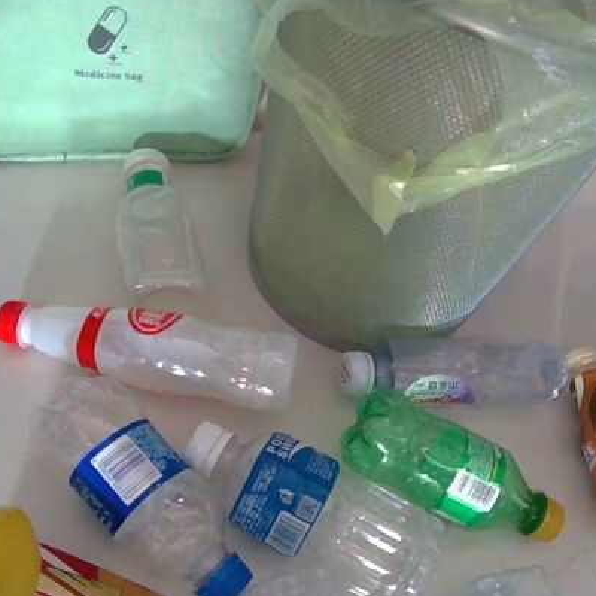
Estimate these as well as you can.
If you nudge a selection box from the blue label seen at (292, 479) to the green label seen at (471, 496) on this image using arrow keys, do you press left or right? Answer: right
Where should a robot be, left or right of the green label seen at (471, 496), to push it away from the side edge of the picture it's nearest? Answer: right
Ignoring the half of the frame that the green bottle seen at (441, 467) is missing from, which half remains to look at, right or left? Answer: right
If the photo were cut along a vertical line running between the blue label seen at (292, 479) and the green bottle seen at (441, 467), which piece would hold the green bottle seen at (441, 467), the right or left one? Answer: right
